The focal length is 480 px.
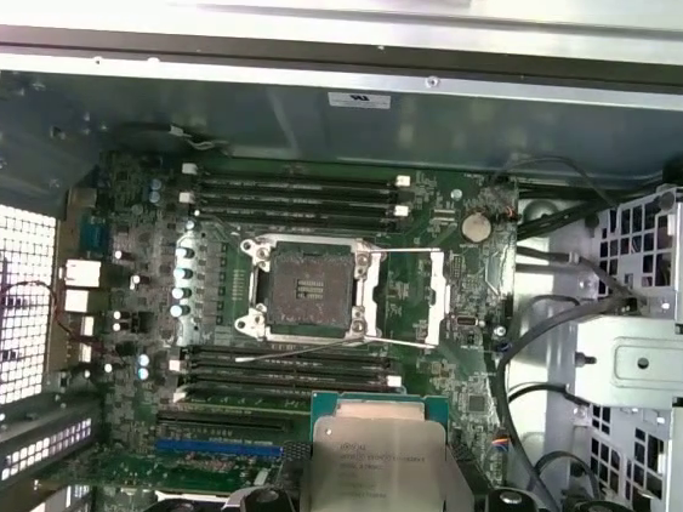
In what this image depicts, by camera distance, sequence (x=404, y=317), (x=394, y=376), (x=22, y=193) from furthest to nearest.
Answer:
(x=404, y=317) → (x=394, y=376) → (x=22, y=193)

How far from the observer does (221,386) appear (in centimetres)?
33.4

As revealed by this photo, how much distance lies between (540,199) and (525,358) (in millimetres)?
118

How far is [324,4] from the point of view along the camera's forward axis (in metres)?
0.38

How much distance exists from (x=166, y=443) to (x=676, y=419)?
316 millimetres

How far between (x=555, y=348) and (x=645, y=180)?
135 millimetres

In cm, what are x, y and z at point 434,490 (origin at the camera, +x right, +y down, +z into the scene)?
(3.0, 7.4, 14.9)

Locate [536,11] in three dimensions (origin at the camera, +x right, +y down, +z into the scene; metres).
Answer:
(0.151, -0.189, 0.374)

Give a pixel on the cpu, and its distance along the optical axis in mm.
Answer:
(376, 478), 150 mm

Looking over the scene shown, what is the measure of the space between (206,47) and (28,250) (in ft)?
0.58

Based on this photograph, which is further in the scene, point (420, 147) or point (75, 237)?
point (75, 237)

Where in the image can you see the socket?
(307, 289)

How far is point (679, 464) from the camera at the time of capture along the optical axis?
249 mm

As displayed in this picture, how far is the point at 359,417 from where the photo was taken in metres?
0.15

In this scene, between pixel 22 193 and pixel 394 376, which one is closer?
pixel 22 193

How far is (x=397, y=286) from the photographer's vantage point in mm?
339

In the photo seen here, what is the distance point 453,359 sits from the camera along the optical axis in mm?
334

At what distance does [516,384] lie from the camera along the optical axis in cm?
34.5

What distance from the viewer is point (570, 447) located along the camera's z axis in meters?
0.34
